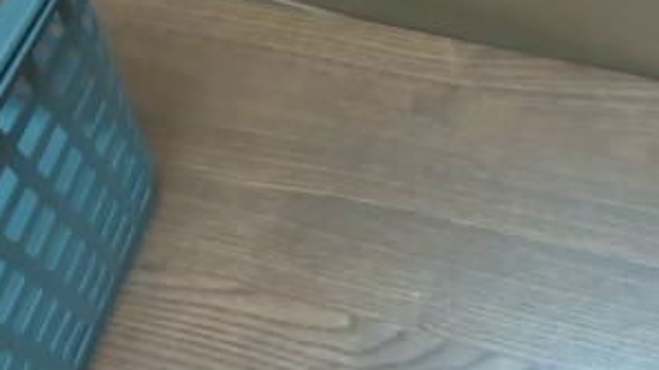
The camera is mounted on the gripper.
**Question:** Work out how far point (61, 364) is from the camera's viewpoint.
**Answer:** 45.8 cm from the camera.

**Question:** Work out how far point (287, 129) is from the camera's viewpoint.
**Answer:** 59.5 cm from the camera.

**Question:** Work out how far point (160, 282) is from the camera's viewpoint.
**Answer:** 54.7 cm from the camera.

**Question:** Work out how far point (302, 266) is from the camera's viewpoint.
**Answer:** 54.2 cm from the camera.

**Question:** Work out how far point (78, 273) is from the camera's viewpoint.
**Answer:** 45.1 cm from the camera.

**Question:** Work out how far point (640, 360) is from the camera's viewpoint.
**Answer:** 48.6 cm from the camera.

